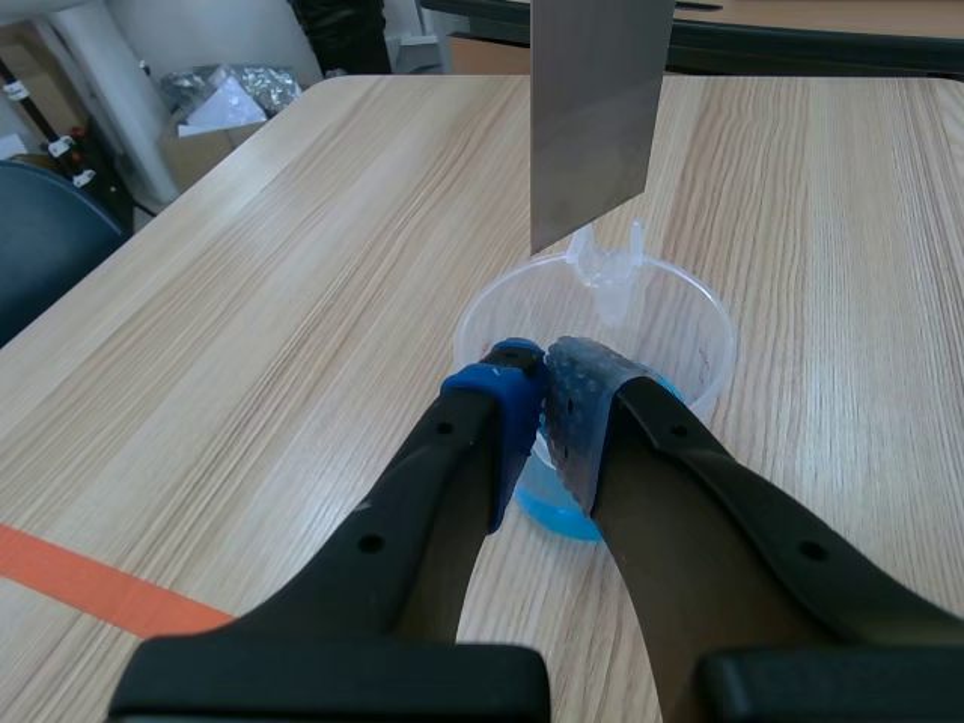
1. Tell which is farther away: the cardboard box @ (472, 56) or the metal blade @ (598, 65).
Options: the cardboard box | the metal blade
the cardboard box
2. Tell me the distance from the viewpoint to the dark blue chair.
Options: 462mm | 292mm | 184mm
462mm
